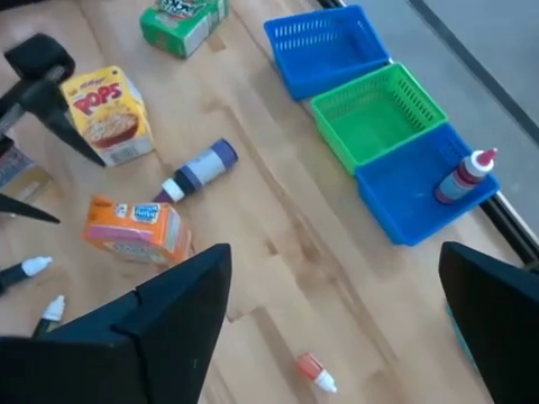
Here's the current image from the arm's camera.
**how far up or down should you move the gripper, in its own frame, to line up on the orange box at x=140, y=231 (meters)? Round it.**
0.08 down

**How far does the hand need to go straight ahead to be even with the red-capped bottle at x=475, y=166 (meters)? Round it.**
0.30

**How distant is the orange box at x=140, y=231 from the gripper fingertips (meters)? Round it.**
0.25

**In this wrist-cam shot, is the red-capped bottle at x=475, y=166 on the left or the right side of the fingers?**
right

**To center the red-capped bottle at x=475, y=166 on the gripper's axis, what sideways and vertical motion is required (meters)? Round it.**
0.17 to the right, then 0.05 down

